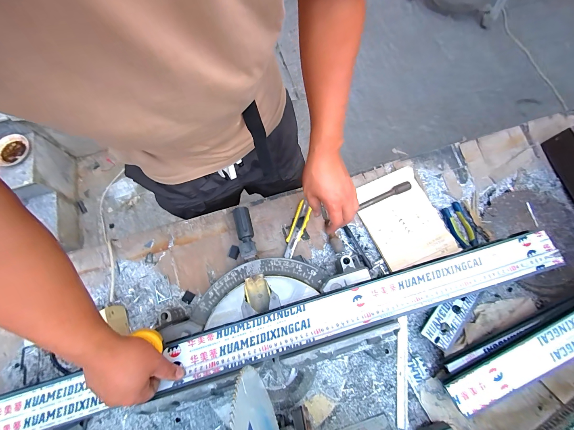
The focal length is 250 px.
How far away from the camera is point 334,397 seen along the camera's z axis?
463 millimetres

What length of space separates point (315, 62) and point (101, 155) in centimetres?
165.8

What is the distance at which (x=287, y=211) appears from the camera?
2.128 ft

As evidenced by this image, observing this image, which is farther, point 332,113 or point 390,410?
point 390,410

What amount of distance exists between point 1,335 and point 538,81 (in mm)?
2483

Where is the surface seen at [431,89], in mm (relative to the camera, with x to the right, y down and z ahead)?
(878, -763, 1520)

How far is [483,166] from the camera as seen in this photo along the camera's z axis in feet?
2.182

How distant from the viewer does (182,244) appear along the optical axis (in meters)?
0.630

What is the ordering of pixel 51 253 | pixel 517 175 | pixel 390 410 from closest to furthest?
pixel 51 253, pixel 390 410, pixel 517 175

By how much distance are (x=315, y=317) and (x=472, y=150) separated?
0.608 meters

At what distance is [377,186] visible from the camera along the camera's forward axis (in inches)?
26.41

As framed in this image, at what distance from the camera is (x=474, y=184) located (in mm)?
658

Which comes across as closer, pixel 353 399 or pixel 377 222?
pixel 353 399

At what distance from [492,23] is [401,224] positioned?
6.241 ft

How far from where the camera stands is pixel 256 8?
9.28 inches

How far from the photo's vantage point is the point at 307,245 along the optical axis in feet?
2.039

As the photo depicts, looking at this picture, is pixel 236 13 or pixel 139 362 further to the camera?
pixel 139 362

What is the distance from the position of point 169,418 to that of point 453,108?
5.977ft

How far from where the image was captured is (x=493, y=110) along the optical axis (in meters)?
1.422

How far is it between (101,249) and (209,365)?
16.48 inches

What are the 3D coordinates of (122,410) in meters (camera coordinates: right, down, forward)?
(-0.349, 0.415, 0.533)

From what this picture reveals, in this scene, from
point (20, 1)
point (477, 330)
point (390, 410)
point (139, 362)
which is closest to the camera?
point (20, 1)

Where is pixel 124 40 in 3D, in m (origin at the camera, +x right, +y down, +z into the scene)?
(-0.130, -0.140, 0.200)
